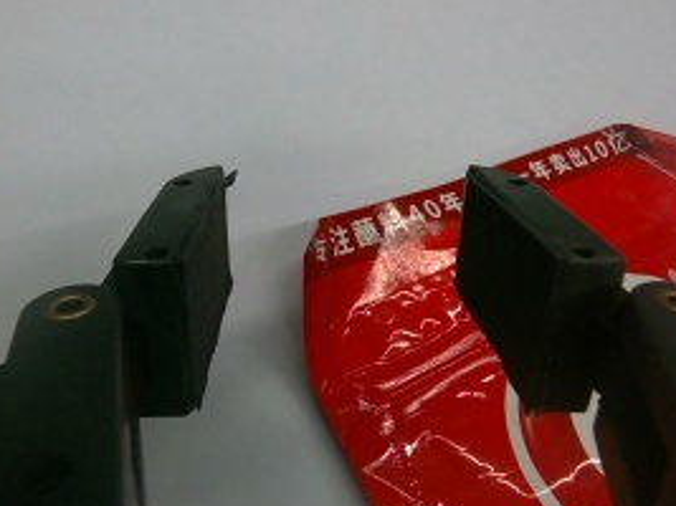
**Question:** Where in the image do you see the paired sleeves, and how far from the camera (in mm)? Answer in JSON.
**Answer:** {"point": null, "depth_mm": null}

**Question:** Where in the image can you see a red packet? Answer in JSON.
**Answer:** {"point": [403, 375]}

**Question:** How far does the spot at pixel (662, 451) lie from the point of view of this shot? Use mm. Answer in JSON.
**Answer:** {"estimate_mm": 65}

